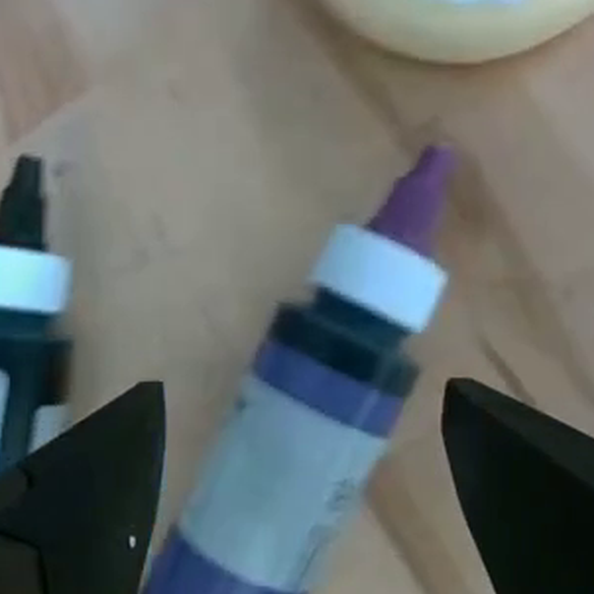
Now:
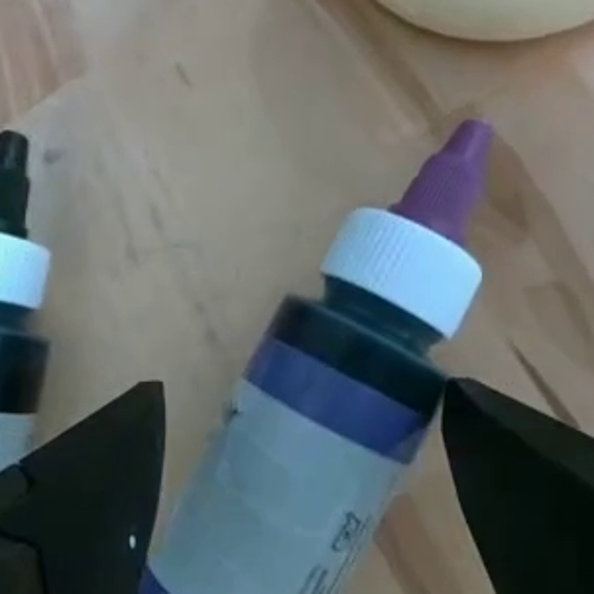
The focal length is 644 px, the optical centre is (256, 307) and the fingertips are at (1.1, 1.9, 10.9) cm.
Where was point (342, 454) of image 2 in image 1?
[335, 435]
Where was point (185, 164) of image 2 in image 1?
[183, 175]
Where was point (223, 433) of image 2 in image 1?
[236, 420]
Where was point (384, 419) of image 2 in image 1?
[368, 405]
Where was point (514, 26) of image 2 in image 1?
[467, 53]
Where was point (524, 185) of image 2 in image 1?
[482, 192]
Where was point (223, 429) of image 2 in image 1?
[235, 416]
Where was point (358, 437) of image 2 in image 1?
[349, 421]
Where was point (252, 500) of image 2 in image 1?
[261, 475]
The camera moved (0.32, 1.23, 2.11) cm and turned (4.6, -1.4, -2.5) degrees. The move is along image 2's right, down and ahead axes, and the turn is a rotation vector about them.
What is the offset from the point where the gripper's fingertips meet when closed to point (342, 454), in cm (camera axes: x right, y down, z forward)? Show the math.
In image 1: (335, 435)
Lens distortion: small
Corrected for the turn = (335, 435) rotated by (-4.6, 1.4, 2.5) degrees = (346, 494)
Disparity in y = 494 − 454 = 40 px
Pixels from centre = 494 − 307 = 187 px
Depth = (focal length × move down − pixels from centre × move ahead) / disparity = (644 × 1.23 − 187 × 2.11) / 40 = (792.12 − 394.57) / 40 = 397.55 / 40 = 9.9 cm
Right of the camera = (x − centre x) × depth / focal length = (342 − 256) × 9.9 / 644 = 1.3 cm
Down from the camera = (y − centre y) × depth / focal length = (454 − 307) × 9.9 / 644 = 2.3 cm
Offset = (right, down, depth) − fingertips = (1.3, 2.3, 9.9) − (1.1, 1.9, 10.9) = (0.2, 0.4, -1.0) cm
Between the fingers? yes
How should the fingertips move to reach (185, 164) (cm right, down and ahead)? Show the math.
In image 1: (183, 175)
Lens distortion: small
Corrected for the turn = (183, 175) rotated by (-4.6, 1.4, 2.5) degrees = (204, 226)
Disparity in y = 226 − 164 = 62 px
Pixels from centre = 226 − 307 = -81 px
Depth = (focal length × move down − pixels from centre × move ahead) / disparity = (644 × 1.23 − (-81) × 2.11) / 62 = (792.12 − (-170.91)) / 62 = 963.03 / 62 = 15.5 cm
Right of the camera = (x − centre x) × depth / focal length = (185 − 256) × 15.5 / 644 = -1.7 cm
Down from the camera = (y − centre y) × depth / focal length = (164 − 307) × 15.5 / 644 = -3.4 cm
Offset = (right, down, depth) − fingertips = (-1.7, -3.4, 15.5) − (1.1, 1.9, 10.9) = (-2.8, -5.3, 4.6) cm
Between the fingers? no
